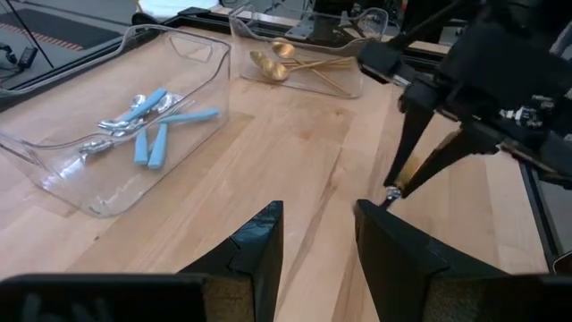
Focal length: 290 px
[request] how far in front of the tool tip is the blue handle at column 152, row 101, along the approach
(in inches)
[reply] ~13.8 in
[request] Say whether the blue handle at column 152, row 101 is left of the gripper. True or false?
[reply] true
